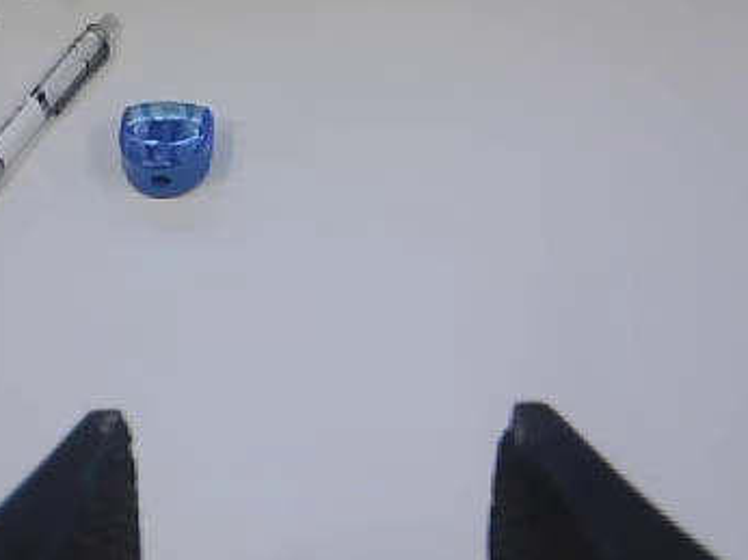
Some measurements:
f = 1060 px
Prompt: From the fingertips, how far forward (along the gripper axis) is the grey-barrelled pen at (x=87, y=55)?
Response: 353 mm

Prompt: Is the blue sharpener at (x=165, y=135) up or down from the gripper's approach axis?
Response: Down

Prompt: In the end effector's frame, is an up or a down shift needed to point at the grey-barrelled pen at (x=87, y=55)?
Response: Down

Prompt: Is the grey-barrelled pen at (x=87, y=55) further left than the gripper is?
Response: Yes

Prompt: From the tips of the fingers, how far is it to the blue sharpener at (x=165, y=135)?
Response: 316 mm

